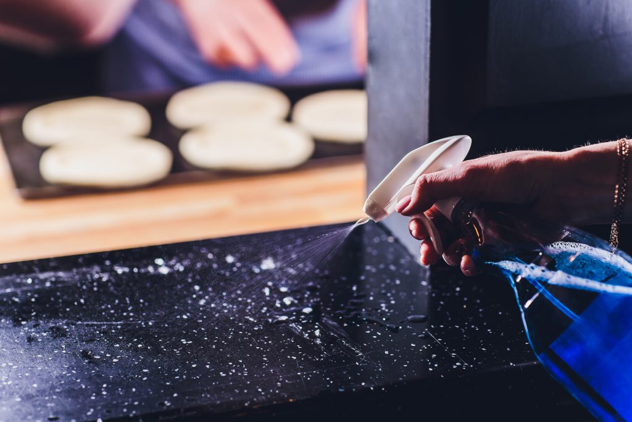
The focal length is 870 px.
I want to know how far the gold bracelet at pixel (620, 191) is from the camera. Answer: 583 mm
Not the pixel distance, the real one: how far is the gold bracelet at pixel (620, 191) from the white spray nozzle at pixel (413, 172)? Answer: 138 mm
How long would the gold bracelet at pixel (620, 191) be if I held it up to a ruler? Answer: 75 mm
